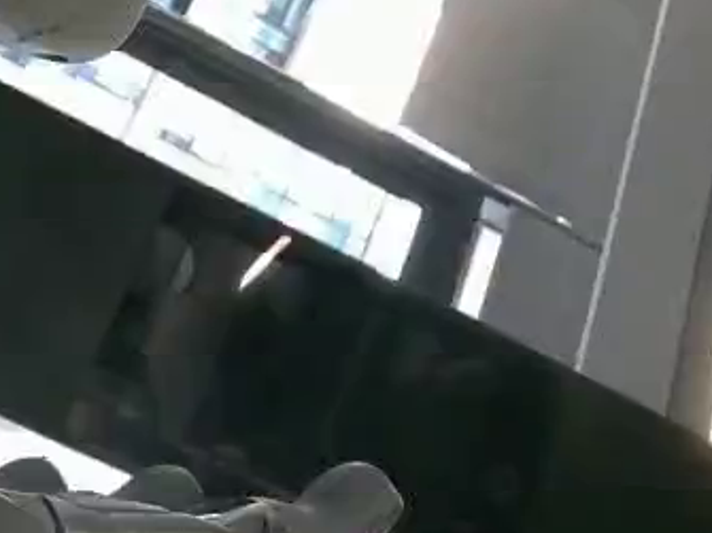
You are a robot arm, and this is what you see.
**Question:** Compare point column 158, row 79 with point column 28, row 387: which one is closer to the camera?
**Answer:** point column 28, row 387

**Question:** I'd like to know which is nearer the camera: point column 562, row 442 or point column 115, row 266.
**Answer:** point column 115, row 266

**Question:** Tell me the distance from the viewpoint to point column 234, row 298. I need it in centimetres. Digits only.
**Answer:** 44.8

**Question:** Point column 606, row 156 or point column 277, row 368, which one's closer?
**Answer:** point column 277, row 368

